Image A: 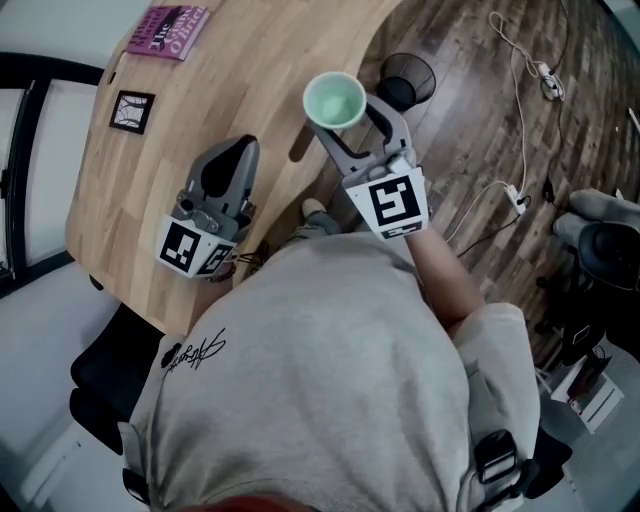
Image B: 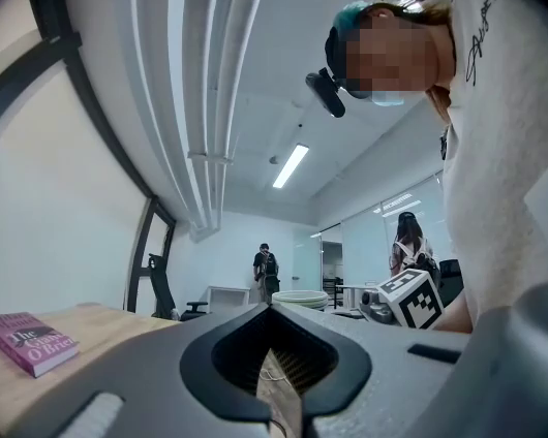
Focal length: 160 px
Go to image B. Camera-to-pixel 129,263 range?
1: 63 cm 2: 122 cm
2
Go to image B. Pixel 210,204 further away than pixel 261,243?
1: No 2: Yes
1
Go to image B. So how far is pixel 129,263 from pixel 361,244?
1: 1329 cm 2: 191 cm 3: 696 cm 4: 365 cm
4
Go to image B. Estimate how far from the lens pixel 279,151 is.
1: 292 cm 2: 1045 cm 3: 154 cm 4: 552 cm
1
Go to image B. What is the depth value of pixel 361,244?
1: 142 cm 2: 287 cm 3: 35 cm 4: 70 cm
2
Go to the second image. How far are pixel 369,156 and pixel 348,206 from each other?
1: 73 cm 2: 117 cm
2
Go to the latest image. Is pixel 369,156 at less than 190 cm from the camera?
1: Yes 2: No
2
